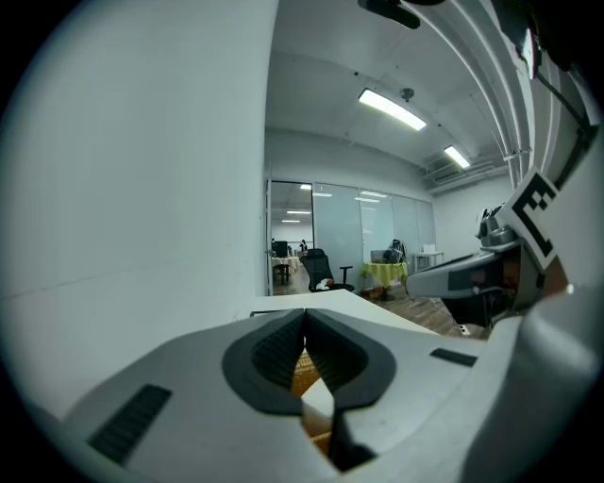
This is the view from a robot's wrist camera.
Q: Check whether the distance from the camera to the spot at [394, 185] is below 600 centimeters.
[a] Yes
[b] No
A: [a] Yes
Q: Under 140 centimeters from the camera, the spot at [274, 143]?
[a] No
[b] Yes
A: [a] No
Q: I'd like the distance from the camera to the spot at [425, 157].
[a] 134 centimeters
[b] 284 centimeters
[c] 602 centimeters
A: [b] 284 centimeters
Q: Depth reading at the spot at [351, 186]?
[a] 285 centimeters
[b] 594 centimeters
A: [a] 285 centimeters
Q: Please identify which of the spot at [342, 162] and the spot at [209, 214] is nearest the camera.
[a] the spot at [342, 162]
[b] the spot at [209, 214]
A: [b] the spot at [209, 214]
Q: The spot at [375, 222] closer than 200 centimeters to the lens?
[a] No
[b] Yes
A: [a] No
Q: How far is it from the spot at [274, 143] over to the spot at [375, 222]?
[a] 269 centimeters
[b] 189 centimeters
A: [a] 269 centimeters
